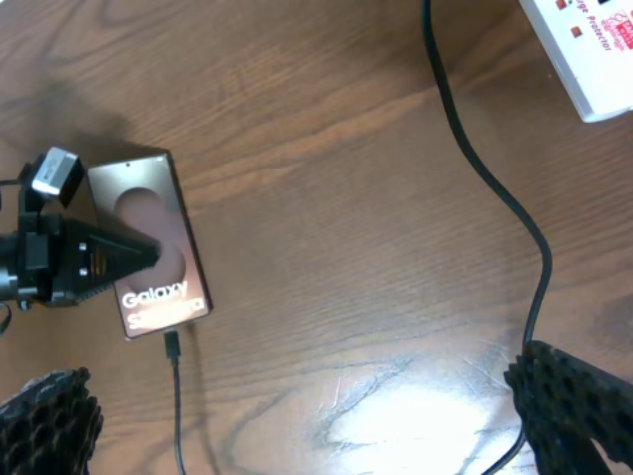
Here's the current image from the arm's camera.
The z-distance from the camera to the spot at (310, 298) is 36.9 cm.
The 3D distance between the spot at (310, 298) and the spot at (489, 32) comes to 25.3 cm.
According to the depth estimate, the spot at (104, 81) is 44.0 cm from the camera.
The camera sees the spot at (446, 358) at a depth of 33.7 cm.
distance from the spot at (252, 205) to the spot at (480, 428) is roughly 25.7 cm
